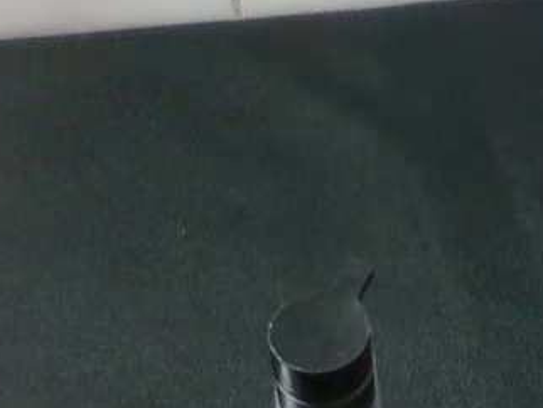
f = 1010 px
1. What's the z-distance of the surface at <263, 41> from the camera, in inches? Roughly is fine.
25 inches
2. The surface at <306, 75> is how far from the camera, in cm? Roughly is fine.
61 centimeters
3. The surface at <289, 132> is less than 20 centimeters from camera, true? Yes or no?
No
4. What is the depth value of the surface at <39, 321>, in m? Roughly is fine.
0.50 meters
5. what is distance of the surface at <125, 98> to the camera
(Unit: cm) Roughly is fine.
61 centimeters
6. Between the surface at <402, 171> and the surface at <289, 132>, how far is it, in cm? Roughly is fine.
7 centimeters
